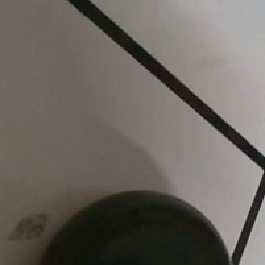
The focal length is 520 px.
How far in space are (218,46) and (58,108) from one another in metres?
0.054

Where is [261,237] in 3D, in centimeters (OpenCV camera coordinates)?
(4.0, 3.2, 15.5)

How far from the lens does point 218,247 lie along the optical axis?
11.9 centimetres

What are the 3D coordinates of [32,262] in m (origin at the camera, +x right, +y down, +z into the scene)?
(-0.021, 0.028, 0.112)

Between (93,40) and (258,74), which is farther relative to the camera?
(258,74)

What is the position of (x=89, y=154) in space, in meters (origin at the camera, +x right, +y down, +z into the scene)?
(-0.010, 0.005, 0.122)

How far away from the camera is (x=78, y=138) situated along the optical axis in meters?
0.121

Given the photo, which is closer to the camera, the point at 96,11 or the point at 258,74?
the point at 96,11

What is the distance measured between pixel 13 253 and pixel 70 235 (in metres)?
0.014

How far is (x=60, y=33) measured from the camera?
120 mm

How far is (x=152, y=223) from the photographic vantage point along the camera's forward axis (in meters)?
0.110

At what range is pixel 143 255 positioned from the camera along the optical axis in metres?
0.109

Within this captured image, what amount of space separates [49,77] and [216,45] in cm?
5.3

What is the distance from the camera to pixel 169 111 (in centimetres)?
13.7

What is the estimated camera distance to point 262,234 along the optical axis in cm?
15.6

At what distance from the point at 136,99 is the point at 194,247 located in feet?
0.129

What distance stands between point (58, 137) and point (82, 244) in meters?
0.026

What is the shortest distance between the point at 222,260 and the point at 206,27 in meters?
0.065

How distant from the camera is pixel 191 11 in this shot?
0.470ft

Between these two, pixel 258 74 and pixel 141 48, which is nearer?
pixel 141 48

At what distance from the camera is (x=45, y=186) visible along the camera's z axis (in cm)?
11.5
